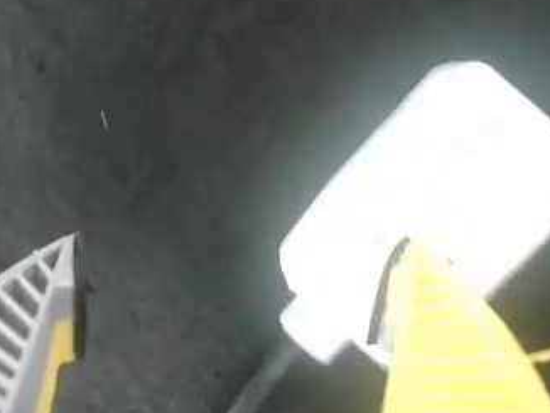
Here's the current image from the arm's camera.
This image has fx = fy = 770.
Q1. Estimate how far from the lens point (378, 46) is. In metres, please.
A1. 0.155 m

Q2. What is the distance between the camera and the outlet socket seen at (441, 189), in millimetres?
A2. 143 mm

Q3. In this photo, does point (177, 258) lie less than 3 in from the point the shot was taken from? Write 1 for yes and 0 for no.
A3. 0

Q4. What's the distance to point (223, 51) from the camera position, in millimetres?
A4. 153 mm

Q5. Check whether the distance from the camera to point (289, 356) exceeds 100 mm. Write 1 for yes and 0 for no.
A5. 1

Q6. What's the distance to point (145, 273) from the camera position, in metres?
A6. 0.154 m

